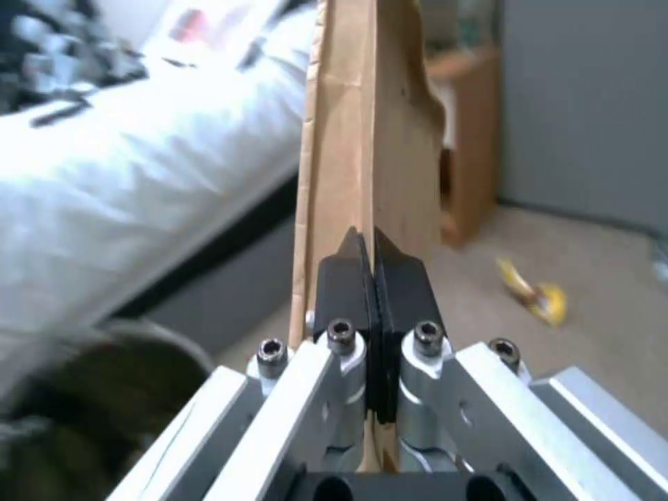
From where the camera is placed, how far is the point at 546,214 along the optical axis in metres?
1.21

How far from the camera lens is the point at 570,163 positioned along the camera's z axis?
113.4 centimetres

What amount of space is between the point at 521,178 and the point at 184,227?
1.16 metres

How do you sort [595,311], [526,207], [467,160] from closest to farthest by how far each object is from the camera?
[595,311], [467,160], [526,207]

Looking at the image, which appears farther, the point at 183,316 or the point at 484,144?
the point at 484,144

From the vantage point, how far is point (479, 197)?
45.90 inches

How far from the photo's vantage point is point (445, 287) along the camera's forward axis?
3.419 feet

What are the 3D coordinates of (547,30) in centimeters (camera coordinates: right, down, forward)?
(65.2, -50.1, 103.0)

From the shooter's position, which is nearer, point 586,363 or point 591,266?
point 586,363

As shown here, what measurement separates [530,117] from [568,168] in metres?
0.18

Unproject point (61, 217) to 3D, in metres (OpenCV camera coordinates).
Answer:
(-0.529, -0.047, 0.656)

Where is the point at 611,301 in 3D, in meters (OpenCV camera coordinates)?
(0.710, 0.100, 0.864)

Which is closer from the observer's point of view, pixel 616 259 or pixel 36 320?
pixel 36 320

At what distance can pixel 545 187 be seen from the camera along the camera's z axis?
3.997 ft

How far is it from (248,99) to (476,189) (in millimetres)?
759

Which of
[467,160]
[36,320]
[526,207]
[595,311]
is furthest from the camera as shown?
[526,207]

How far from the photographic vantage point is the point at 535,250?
1078 millimetres

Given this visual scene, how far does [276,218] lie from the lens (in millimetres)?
1030

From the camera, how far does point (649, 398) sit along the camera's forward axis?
666 mm

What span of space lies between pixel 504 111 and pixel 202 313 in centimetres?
111.5

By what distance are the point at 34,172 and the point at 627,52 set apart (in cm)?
143.6

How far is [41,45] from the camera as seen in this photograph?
107.6cm

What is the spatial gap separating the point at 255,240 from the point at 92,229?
0.40m
